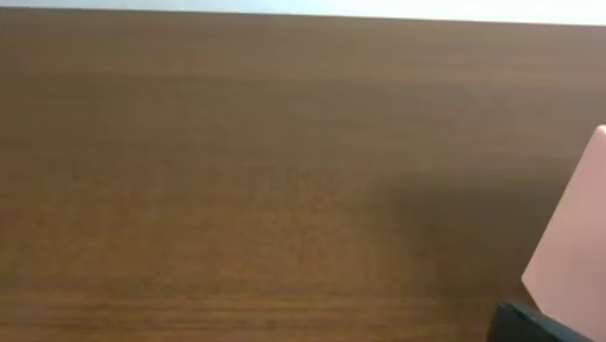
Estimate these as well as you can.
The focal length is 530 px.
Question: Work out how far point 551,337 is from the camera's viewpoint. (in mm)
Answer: 84mm

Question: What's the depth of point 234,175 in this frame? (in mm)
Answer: 358mm

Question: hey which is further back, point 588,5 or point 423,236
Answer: point 588,5

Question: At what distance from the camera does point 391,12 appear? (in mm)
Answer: 596mm

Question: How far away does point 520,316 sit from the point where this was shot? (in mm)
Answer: 92mm

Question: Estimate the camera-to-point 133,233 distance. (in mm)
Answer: 308mm

